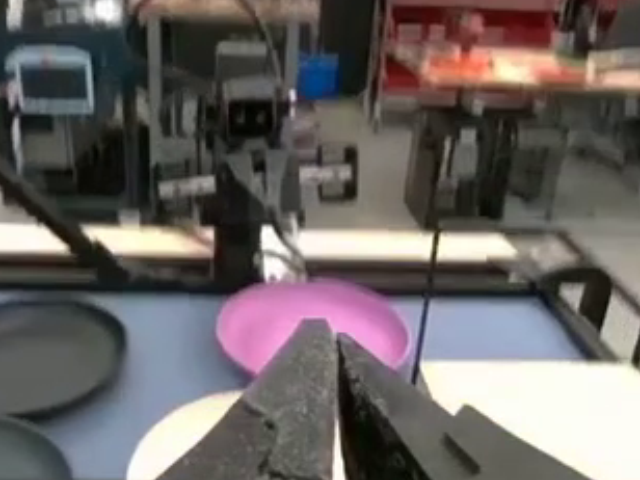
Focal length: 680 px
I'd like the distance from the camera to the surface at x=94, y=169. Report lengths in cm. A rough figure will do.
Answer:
283
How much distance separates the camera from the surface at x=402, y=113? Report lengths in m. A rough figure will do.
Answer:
4.48
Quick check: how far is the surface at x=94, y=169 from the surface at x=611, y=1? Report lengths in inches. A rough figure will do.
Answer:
134
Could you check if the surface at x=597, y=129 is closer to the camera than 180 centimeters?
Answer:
no
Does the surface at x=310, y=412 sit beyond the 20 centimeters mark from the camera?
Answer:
no
